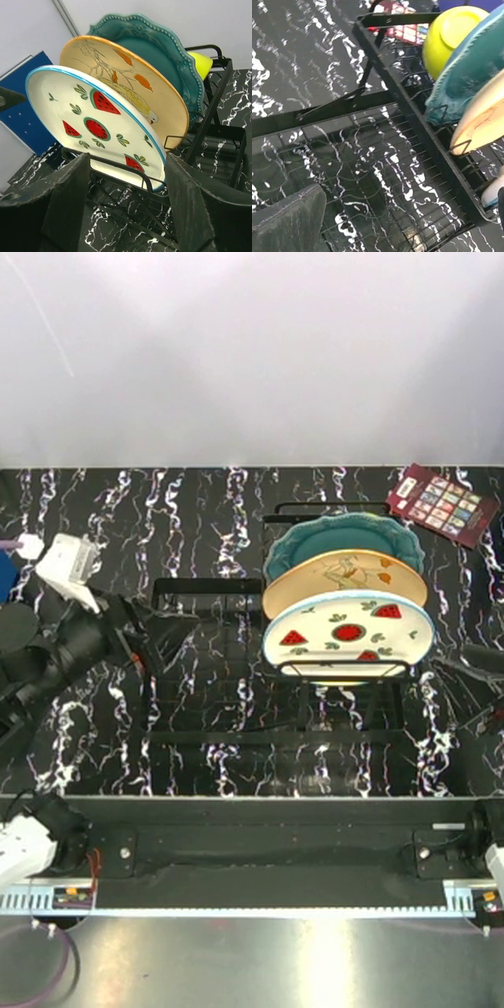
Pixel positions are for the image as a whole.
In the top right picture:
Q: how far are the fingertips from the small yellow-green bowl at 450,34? The Euclidean distance from the gripper fingertips to the small yellow-green bowl at 450,34 is 0.264 m.
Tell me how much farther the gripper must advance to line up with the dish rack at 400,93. The axial distance from the jaws to the dish rack at 400,93 is 0.158 m.
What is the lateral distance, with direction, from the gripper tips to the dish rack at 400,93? With respect to the gripper tips, the lateral displacement of the dish rack at 400,93 is 0.015 m left.
